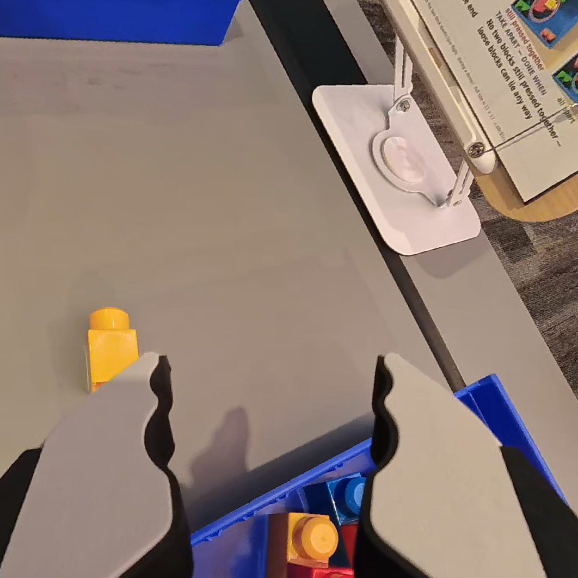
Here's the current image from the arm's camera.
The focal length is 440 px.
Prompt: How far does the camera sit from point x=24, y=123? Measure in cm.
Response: 38.7 cm

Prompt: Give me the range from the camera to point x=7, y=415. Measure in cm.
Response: 27.4 cm

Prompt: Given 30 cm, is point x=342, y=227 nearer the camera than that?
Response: nope

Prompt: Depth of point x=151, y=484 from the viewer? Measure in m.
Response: 0.075 m

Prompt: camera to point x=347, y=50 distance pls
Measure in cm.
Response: 63.4 cm

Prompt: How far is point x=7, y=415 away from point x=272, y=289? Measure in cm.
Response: 23.2 cm

